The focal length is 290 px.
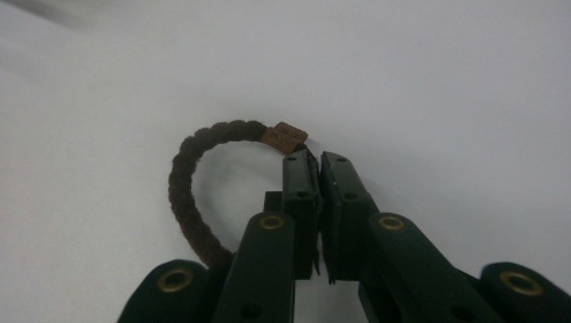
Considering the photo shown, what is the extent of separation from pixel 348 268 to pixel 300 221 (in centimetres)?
1.8

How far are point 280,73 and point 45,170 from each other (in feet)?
0.400

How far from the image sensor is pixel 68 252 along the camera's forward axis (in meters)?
0.116

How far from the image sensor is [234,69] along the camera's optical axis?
6.27 inches

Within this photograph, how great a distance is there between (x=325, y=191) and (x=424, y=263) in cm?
3.7

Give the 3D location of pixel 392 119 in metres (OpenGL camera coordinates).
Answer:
(0.052, 0.020, -0.142)

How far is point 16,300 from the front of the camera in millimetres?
109

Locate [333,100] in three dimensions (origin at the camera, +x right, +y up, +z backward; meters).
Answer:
(0.024, 0.031, -0.148)

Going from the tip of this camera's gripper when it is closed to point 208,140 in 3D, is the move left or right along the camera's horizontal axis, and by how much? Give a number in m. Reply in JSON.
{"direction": "left", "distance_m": 0.034}

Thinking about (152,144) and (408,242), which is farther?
(152,144)

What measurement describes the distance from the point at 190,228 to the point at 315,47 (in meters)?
0.124

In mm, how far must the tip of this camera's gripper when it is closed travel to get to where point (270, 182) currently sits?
22

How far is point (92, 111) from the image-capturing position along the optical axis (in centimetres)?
14.8

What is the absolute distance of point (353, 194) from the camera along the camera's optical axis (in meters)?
0.077

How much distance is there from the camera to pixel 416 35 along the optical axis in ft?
0.554

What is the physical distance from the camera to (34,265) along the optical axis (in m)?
0.114

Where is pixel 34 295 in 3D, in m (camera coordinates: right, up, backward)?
(-0.094, -0.050, -0.109)

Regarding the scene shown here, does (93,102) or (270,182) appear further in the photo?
(93,102)

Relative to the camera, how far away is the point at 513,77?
15.3 centimetres

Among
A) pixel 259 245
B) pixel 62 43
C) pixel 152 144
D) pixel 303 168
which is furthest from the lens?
pixel 62 43

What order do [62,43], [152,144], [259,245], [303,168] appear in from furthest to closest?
[62,43]
[152,144]
[303,168]
[259,245]

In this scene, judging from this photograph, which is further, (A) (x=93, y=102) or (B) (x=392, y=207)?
(A) (x=93, y=102)

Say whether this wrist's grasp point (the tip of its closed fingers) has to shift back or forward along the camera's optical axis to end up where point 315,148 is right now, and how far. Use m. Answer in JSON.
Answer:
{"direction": "forward", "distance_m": 0.024}

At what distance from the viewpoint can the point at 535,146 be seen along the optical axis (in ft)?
0.439

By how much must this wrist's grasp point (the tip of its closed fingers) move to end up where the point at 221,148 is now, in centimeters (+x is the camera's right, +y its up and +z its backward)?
(-3.8, 1.2, -2.4)

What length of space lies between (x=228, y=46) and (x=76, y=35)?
0.307ft

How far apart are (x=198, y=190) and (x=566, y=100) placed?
7.23 inches
